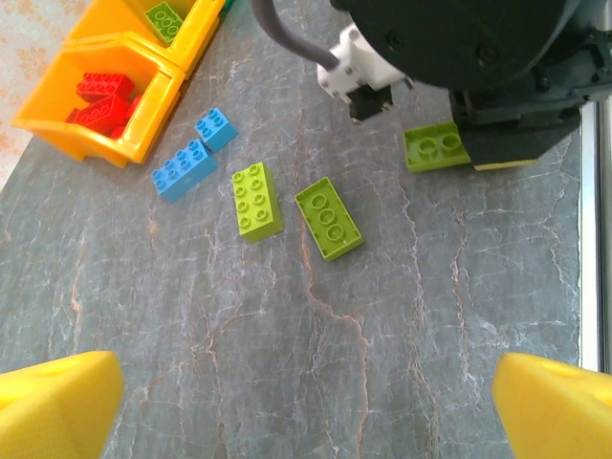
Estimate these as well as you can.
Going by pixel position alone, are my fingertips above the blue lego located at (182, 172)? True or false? False.
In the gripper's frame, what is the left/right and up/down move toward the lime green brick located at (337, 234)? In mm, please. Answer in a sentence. The in-plane displacement from the gripper axis to the lime green brick located at (337, 234) amounts to 23 mm right and 55 mm down.
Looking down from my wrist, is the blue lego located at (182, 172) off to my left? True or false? true
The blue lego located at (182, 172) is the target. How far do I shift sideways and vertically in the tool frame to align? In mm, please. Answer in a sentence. The sideways and vertical offset from the gripper's axis to the blue lego located at (182, 172) is 123 mm left and 38 mm down.
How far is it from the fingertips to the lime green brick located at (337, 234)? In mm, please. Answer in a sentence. Measured from the fingertips, the lime green brick located at (337, 234) is 195 mm away.
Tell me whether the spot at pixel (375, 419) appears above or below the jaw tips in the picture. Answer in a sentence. In the picture, the spot at pixel (375, 419) is below the jaw tips.
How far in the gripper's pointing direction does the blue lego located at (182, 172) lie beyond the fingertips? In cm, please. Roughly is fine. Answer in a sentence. In the pointing direction, the distance still to close between the jaws and the blue lego located at (182, 172) is 29 cm.
